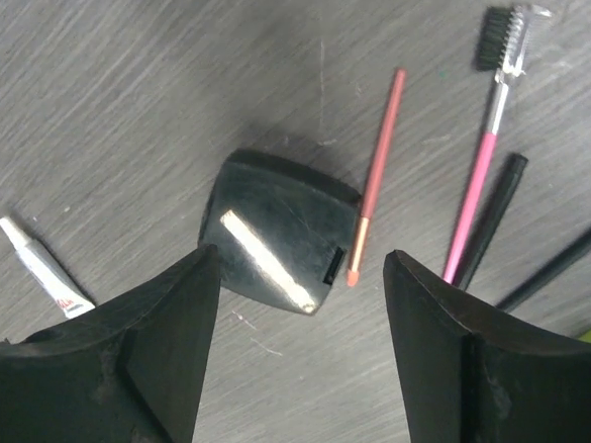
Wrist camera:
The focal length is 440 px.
[request] If a crop mistakenly cut the white tube located at (42, 266) out of the photo, which half was kept, left or right?
[reply] right
[request] Would a gripper moving from the red pencil located at (376, 175) to the pink brush located at (482, 175) need to go rightward in the frame?
[reply] yes
[request] To approach the black compact located at (280, 231) from the side away from the red pencil located at (376, 175), do I come in from the left or right, in the camera view?
[reply] left
[request] Between the black compact located at (280, 231) and the white tube located at (42, 266), which would max() with key set to pixel x return, the white tube located at (42, 266) or the black compact located at (280, 231)?
[reply] the black compact
